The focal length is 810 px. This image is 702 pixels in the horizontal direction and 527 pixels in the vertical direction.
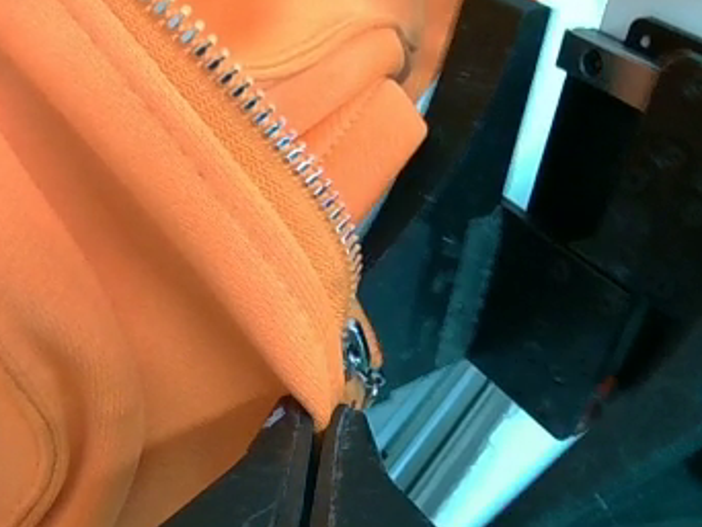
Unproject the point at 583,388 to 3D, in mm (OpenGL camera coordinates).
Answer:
(58, -31, -199)

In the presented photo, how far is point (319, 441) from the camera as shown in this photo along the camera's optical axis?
4.78 inches

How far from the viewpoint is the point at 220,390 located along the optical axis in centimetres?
15.3

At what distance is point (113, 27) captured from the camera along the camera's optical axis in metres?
0.132

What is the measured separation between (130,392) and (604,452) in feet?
0.289

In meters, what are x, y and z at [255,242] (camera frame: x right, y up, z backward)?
(-0.016, 0.003, -0.136)

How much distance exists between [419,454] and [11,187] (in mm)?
176

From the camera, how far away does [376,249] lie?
6.96 inches

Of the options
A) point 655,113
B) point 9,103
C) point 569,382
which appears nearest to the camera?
point 9,103

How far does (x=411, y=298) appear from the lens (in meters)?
0.190

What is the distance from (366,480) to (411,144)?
3.74 inches

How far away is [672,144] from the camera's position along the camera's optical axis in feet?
0.542

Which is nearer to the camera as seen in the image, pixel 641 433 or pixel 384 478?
pixel 384 478

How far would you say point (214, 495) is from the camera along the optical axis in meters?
0.096

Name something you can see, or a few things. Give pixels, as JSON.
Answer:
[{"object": "metal slider", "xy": [360, 372]}]

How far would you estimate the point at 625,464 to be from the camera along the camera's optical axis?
0.144 meters

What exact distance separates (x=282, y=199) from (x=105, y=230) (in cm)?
3.3

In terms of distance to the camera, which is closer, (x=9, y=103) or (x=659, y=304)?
(x=9, y=103)
